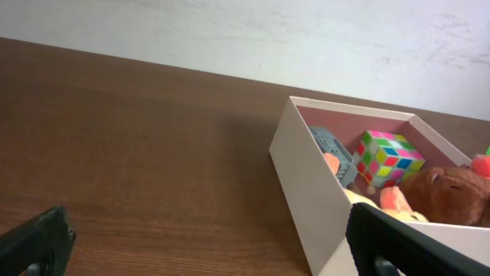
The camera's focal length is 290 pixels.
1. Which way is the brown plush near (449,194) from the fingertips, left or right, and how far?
22.2 centimeters to the right
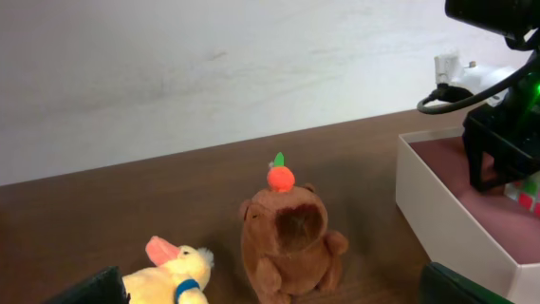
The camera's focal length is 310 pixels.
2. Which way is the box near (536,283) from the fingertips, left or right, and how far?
15.0 centimeters to the right
